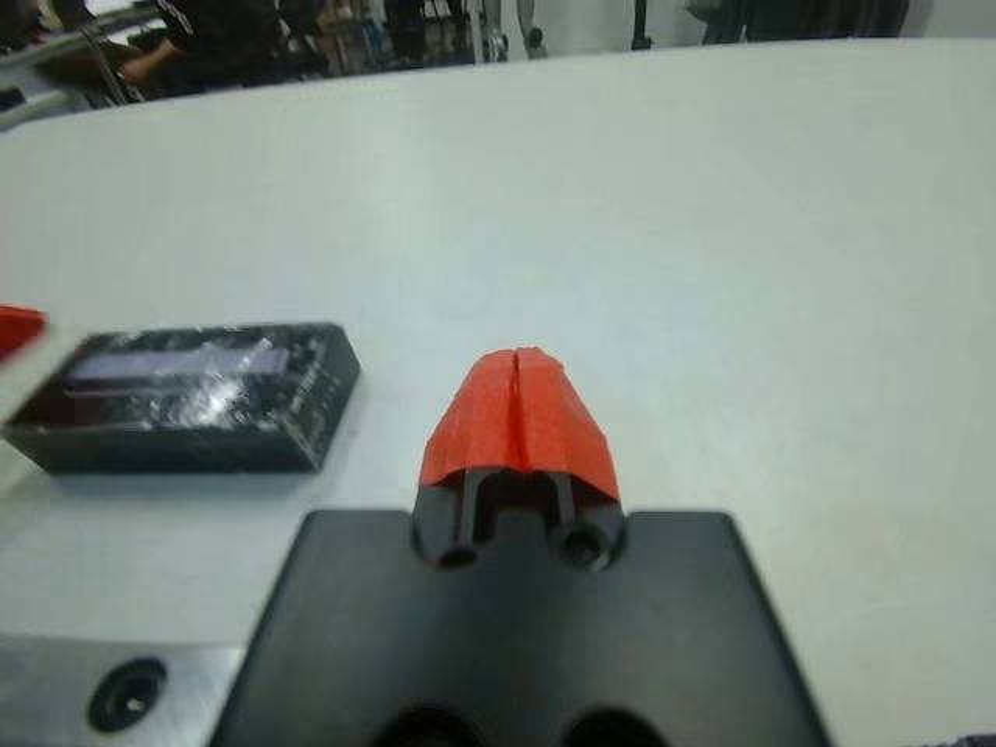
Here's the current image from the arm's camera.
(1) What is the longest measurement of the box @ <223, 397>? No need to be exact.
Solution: 11cm.
